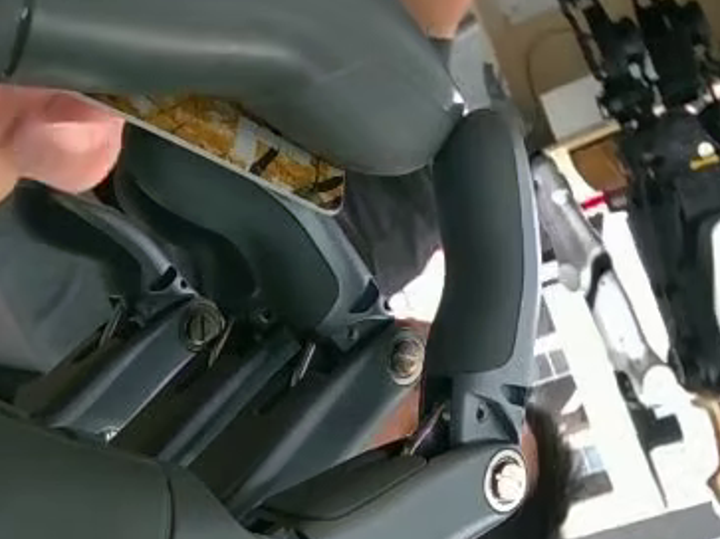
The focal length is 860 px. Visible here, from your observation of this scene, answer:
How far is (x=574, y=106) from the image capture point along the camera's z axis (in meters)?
2.373

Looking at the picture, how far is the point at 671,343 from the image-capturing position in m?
1.837

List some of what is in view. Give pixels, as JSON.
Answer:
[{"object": "gold-patterned card", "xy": [219, 137]}]

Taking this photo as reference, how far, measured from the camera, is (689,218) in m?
1.806

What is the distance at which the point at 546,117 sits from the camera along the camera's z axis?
2421 millimetres
